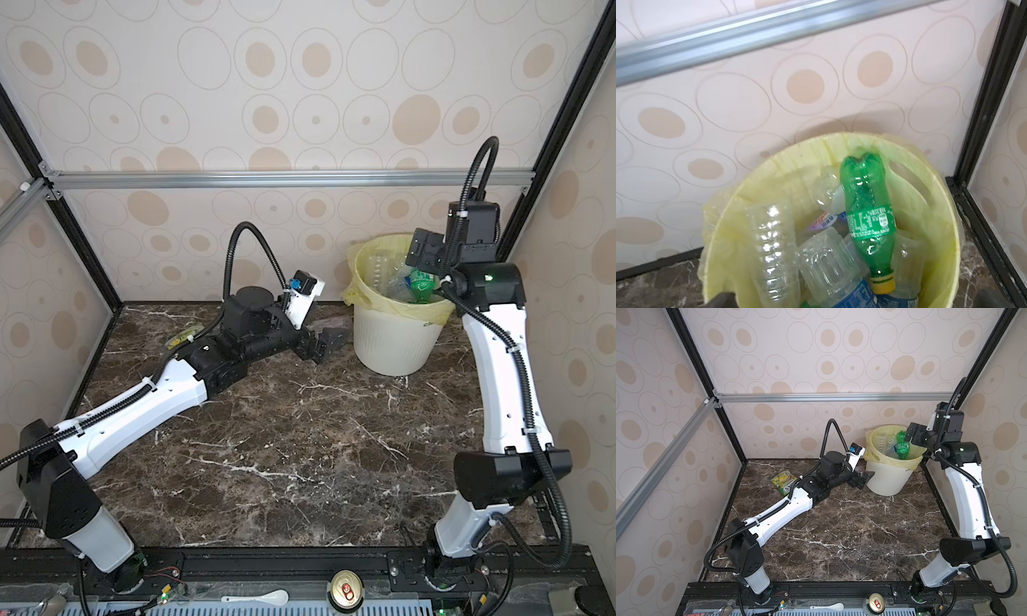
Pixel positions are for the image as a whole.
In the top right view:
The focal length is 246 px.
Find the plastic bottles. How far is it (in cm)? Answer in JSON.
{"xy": [847, 288], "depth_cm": 28.4}
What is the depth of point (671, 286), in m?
0.550
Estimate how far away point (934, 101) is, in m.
0.458
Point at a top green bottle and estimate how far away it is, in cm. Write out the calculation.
Position in the image: (867, 218)
Edges: (849, 227), (894, 218)
Size in pixels = √((894 - 849)² + (227 - 218)²) = 46 px
Real size ≈ 5.7 cm
Depth = focal length × real size / size in pixels = 246 × 5.7 / 46 = 30.5 cm
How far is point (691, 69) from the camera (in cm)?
32.6
